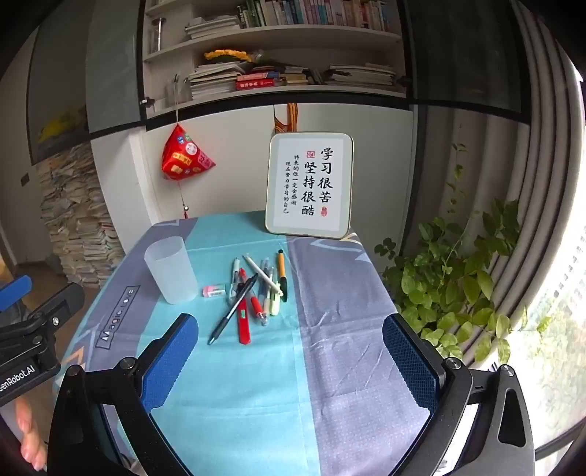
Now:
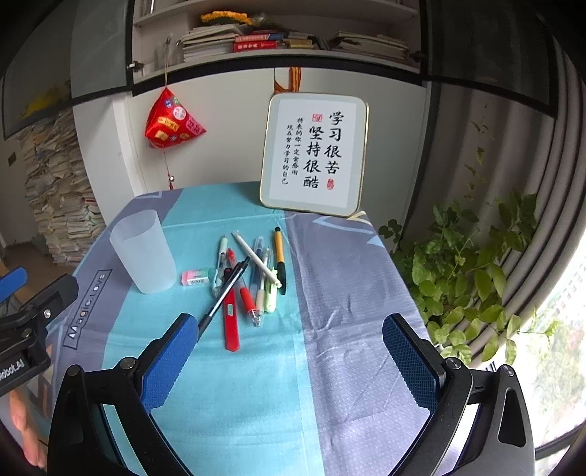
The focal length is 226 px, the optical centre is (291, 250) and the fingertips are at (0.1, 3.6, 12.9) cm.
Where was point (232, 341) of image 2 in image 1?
[245, 337]
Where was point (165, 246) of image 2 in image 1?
[189, 266]
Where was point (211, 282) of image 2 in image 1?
[227, 293]
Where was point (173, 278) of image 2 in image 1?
[195, 291]
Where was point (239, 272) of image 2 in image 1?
[250, 285]
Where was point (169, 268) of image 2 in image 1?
[192, 284]
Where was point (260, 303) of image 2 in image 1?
[266, 308]
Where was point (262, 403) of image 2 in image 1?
[268, 382]
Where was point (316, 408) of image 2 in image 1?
[309, 385]
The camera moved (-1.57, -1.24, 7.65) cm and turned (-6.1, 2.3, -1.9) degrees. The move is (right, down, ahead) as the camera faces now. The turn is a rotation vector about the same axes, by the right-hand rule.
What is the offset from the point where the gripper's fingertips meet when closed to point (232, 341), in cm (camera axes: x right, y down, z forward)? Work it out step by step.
Same point in image 1: (245, 337)
Lens distortion: small
With the camera's turn undone = (245, 337) rotated by (6.1, -2.3, 1.9) degrees = (235, 309)
Parallax in y = 309 - 341 = -32 px
Pixels from centre = 309 - 250 = 59 px
Depth = (focal length * move down - pixels from centre * move ahead) / parallax = (226 * (-1.24) - 59 * 7.65) / (-32) = (-280.24 - 451.35) / (-32) = -731.59 / (-32) = 22.9 cm
Right of the camera ≈ -6.4 cm
Down from the camera ≈ 10.0 cm
Offset = (right, down, depth) - fingertips = (-6.4, 10.0, 22.9) - (0.1, 3.6, 12.9) = (-6.5, 6.4, 10.0) cm
Between the fingers? no
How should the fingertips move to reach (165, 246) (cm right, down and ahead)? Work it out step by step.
Same point in image 1: (189, 266)
Lens distortion: too large to triangulate
Depth ≈ 26.3 cm
Right of the camera ≈ -16.5 cm
Down from the camera ≈ -0.5 cm
Offset = (right, down, depth) - fingertips = (-16.5, -0.5, 26.3) - (0.1, 3.6, 12.9) = (-16.6, -4.1, 13.4) cm
Between the fingers? no
